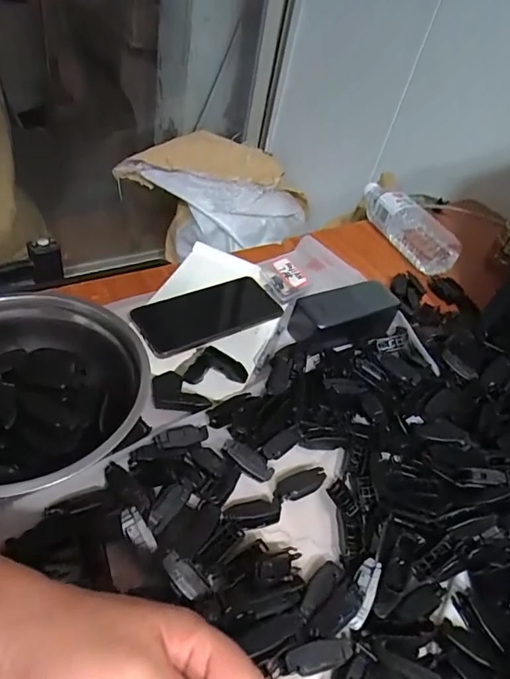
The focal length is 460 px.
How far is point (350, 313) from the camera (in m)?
0.53
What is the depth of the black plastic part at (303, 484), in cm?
41.3
